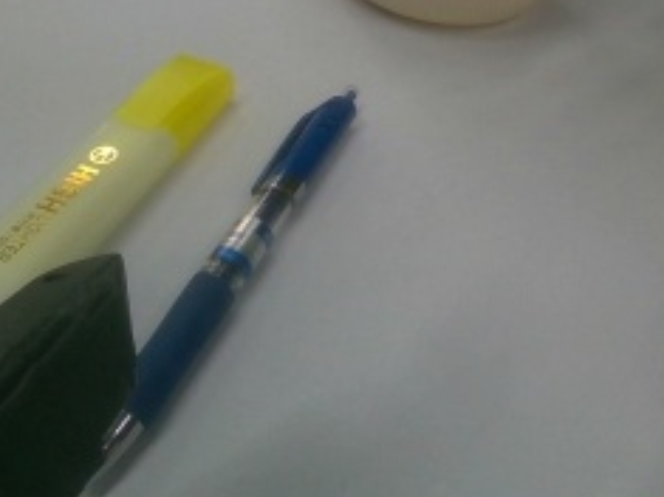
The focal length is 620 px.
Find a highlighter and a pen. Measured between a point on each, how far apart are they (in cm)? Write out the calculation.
Highlighter: at (55, 227), depth ≈ 15.3 cm
Pen: at (196, 314), depth ≈ 14.7 cm
Offset across the image ≈ 4.3 cm
Depth offset = 15.3 − 14.7 = 0.6 cm
Total distance = √(offset across the image² + depth offset²) = √(4.3² + 0.6²) = 4.3 cm
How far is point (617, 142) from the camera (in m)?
0.220
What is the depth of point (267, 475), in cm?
13.2
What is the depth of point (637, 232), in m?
0.191
